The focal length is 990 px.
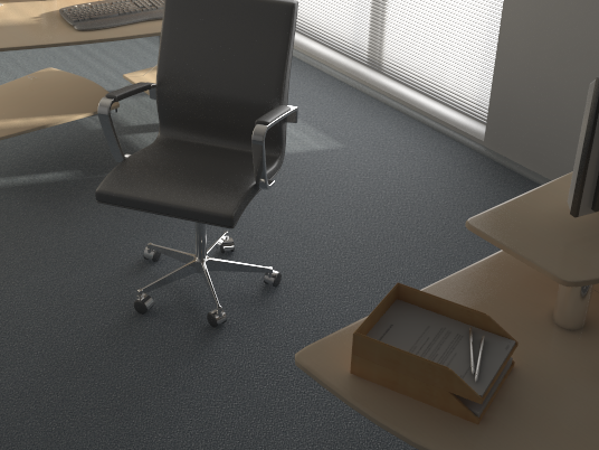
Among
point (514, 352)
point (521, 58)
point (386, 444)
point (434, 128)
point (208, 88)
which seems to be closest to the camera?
point (514, 352)

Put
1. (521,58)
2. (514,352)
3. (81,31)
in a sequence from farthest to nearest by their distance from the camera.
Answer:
(521,58) > (81,31) > (514,352)

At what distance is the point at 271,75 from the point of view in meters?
3.46

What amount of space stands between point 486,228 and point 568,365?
15.7 inches

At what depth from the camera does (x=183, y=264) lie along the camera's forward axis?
152 inches

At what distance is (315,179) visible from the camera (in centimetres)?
447

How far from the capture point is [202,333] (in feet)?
11.6

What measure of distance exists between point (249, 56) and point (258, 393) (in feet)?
3.79

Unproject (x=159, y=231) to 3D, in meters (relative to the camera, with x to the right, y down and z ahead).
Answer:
(-0.57, 0.02, 4.07)

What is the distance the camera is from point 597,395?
221cm

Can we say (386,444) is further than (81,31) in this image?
No

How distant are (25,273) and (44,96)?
1.01 meters

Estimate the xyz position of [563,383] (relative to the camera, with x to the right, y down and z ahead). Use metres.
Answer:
(0.60, 0.36, 2.24)

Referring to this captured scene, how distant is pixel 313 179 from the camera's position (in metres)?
4.47

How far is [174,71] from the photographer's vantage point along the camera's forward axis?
355 centimetres

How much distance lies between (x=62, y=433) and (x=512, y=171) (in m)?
2.45

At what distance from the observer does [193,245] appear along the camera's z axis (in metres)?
3.99

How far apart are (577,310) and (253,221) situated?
6.54ft

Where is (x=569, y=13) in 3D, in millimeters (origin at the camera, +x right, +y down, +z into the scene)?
(1139, -888, 4105)

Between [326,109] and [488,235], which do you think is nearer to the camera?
[488,235]

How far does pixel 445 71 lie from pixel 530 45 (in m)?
0.65

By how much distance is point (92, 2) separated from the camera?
416 centimetres

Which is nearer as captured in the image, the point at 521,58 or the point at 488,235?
the point at 488,235
